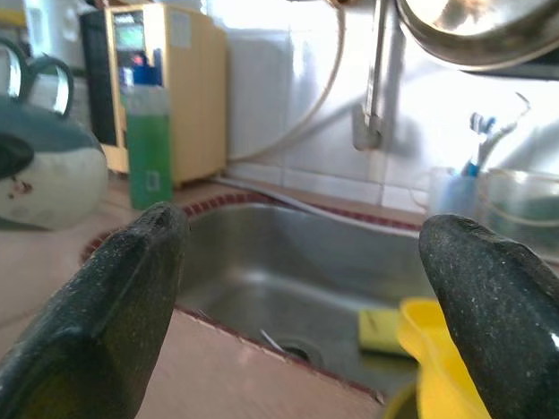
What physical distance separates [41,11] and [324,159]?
0.596 m

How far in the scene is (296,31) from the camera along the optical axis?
1.998 feet

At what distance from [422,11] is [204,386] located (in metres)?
0.493

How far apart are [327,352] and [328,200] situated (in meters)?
0.248

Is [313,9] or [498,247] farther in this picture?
[313,9]

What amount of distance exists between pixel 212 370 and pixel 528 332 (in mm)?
207

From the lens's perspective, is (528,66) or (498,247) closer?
(498,247)

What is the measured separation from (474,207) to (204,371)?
419 millimetres

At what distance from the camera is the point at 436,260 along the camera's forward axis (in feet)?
0.303

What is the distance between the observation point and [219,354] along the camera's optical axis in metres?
0.246

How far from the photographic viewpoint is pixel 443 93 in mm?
523

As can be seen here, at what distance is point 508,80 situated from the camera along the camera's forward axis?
0.483 meters

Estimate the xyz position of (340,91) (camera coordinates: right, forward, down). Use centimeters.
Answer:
(10.1, 59.4, -19.5)

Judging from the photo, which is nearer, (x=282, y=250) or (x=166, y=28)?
(x=166, y=28)

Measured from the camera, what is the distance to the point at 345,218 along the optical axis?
0.545 meters

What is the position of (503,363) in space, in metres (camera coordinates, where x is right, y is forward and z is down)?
(0.042, 0.068, 0.029)

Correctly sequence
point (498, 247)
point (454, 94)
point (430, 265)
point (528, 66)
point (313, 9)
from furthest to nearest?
1. point (313, 9)
2. point (454, 94)
3. point (528, 66)
4. point (430, 265)
5. point (498, 247)

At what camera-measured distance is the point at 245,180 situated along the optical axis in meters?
0.708

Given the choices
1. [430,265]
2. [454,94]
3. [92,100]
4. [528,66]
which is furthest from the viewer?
[92,100]

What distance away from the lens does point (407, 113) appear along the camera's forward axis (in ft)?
1.817

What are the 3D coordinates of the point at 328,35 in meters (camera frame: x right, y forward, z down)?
(0.080, 0.584, -0.284)

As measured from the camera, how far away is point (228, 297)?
0.597m

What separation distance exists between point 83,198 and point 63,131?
4.2 cm
